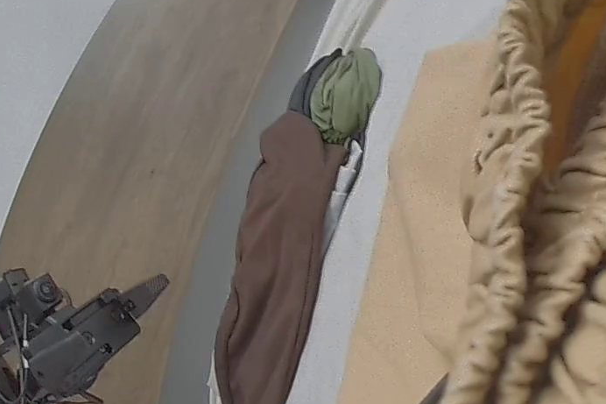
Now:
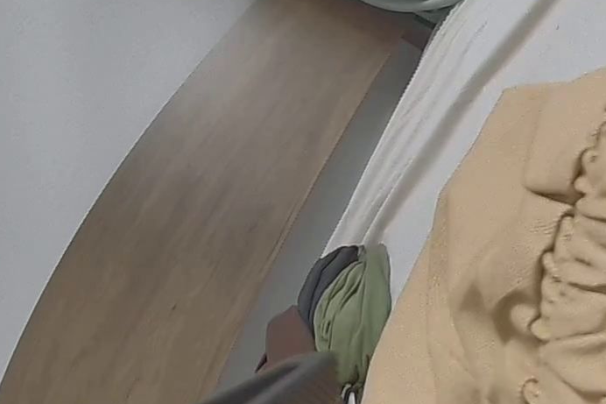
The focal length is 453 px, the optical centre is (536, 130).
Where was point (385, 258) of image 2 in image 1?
[369, 48]
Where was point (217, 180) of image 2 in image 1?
[183, 50]
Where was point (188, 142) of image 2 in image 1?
[151, 18]
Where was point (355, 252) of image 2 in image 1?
[341, 54]
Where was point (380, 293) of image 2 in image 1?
[371, 63]
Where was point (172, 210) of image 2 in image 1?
[142, 82]
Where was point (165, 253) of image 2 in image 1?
[140, 122]
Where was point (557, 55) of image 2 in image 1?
out of view
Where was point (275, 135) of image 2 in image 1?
[234, 5]
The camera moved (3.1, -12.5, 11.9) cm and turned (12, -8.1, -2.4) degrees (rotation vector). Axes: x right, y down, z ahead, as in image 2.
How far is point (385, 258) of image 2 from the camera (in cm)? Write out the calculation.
Same point in image 1: (369, 48)
Lens distortion: too large to triangulate
Depth ≈ 45.1 cm
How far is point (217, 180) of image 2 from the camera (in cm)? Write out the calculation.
Same point in image 1: (183, 50)
Lens distortion: too large to triangulate
Depth ≈ 84.8 cm
